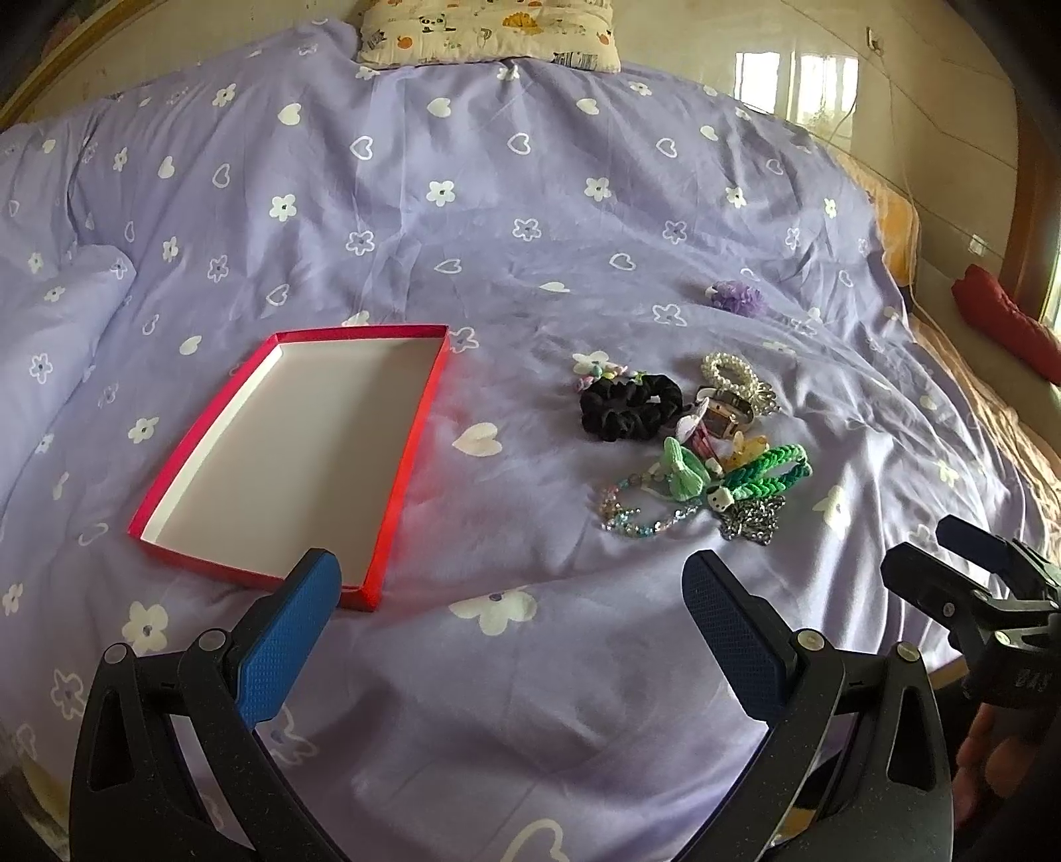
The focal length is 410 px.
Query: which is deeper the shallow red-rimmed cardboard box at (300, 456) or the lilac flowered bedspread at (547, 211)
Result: Given the shallow red-rimmed cardboard box at (300, 456) and the lilac flowered bedspread at (547, 211), the farther one from the lens is the lilac flowered bedspread.
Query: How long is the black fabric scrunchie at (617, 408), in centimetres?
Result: Physically, the black fabric scrunchie at (617, 408) is about 8.1 cm in length.
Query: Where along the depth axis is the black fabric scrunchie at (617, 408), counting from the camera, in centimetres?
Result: The black fabric scrunchie at (617, 408) has a depth from the camera of 31.2 cm.
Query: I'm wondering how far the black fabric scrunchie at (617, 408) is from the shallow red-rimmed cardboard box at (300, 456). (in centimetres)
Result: Taking depth into account, the shallow red-rimmed cardboard box at (300, 456) and the black fabric scrunchie at (617, 408) are 25.5 cm apart.
